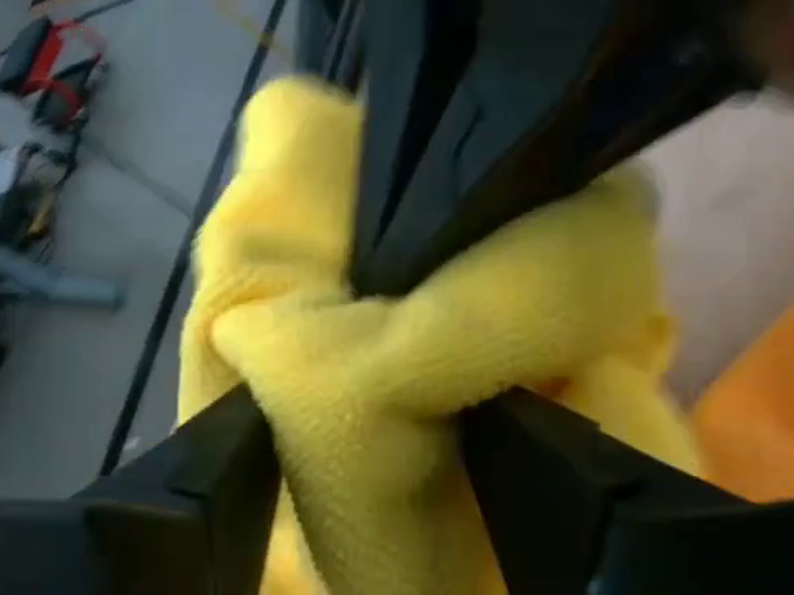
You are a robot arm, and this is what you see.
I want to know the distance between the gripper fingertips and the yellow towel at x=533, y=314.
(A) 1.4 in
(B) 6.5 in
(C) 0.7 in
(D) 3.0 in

A

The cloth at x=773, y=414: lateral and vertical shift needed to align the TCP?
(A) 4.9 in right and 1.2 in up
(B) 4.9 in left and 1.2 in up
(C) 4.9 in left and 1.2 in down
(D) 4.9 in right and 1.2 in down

D

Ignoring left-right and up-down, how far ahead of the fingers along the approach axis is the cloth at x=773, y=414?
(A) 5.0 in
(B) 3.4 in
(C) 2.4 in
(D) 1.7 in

D

